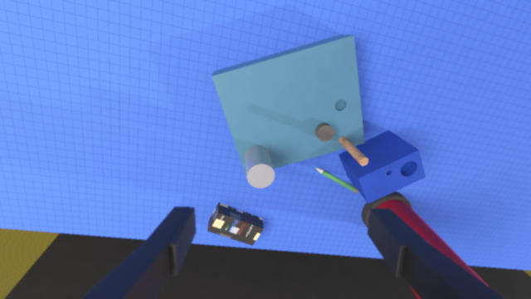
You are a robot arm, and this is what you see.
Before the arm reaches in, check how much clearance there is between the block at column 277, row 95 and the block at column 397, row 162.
2.5 centimeters
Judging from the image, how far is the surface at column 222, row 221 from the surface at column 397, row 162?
28.2 centimeters
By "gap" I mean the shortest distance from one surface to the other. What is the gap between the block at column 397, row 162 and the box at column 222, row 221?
16.9 centimeters
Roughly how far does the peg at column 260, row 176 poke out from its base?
5.8 centimeters
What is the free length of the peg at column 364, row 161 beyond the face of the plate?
6.8 centimeters
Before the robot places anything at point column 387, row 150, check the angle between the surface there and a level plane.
90 degrees
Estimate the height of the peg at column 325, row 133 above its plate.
1.1 centimeters
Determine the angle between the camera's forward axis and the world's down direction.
26 degrees
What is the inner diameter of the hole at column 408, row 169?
2.5 centimeters
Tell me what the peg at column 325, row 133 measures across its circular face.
2.4 centimeters
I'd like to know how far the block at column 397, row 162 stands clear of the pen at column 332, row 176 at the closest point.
0.9 centimeters
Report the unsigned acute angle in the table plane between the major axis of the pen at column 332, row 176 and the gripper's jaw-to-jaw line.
32 degrees
